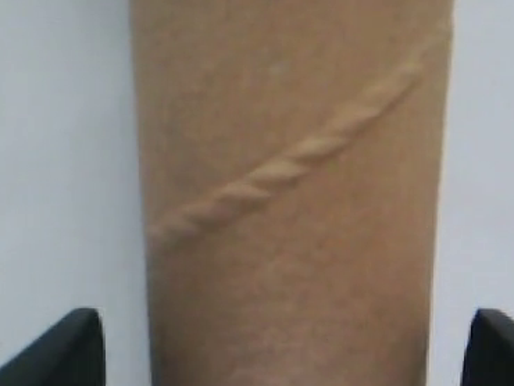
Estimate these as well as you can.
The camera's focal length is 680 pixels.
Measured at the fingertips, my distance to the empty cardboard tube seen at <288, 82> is 0.06 m.
